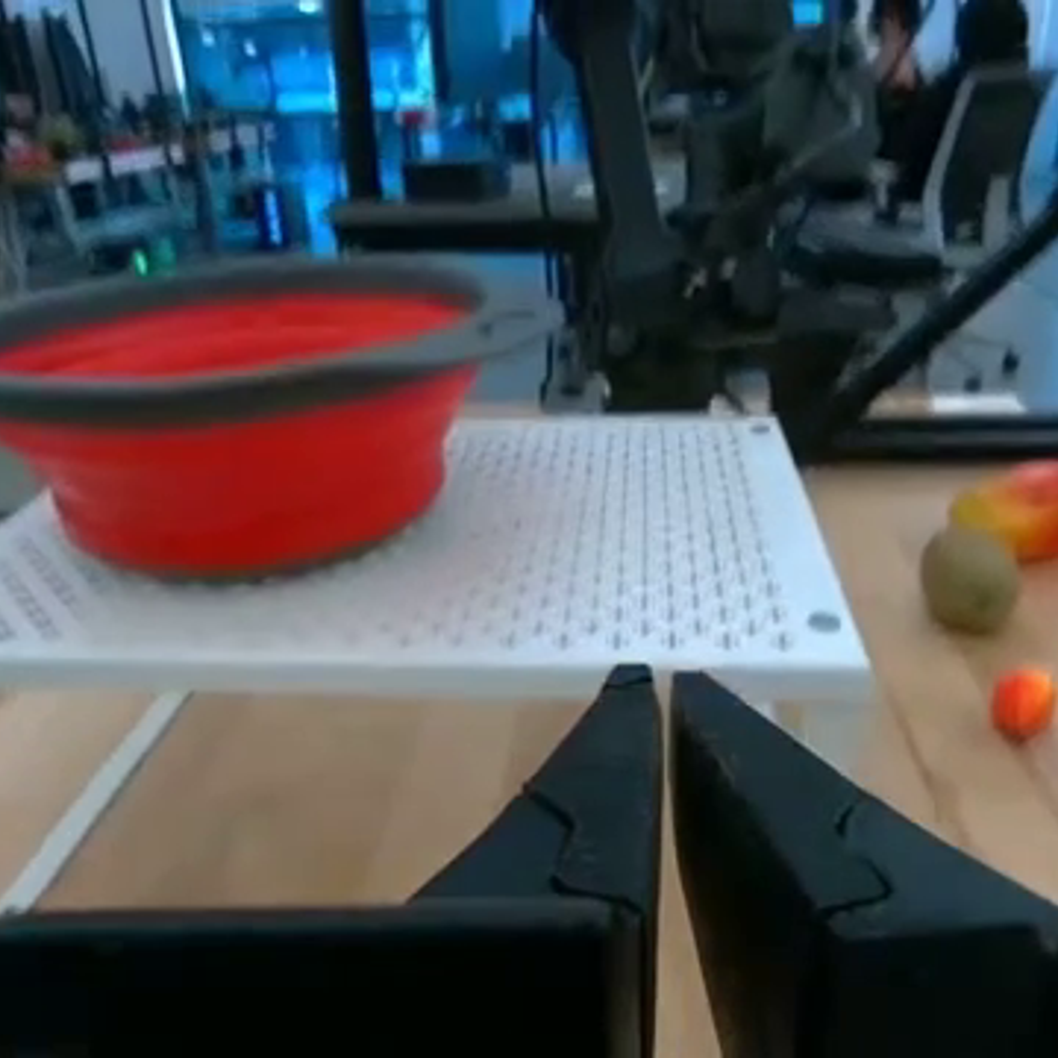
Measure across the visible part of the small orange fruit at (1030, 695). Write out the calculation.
Physical size ~ 3.4 cm
Edges: (998, 728), (1050, 676)
Size in the image = sqrt((1050 - 998)**2 + (728 - 676)**2) = 74 px
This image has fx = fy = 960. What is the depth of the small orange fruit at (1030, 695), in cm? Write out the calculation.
Depth = focal length * physical size / size in the image = 960 * 3.4 / 74 = 44.1 cm
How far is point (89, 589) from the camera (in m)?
0.321
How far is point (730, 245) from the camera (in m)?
0.534
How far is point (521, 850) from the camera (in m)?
0.065
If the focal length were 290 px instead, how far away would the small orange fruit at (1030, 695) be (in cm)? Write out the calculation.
Depth = focal length * physical size / size in the image = 290 * 3.4 / 74 = 13.3 cm
